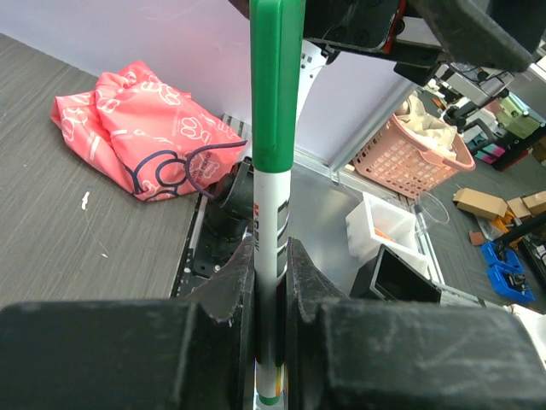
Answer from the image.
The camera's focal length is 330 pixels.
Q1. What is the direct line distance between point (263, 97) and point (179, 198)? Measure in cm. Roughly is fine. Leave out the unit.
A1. 50

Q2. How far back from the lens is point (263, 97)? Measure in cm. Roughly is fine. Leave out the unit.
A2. 8

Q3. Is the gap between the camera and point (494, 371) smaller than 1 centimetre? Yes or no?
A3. No.

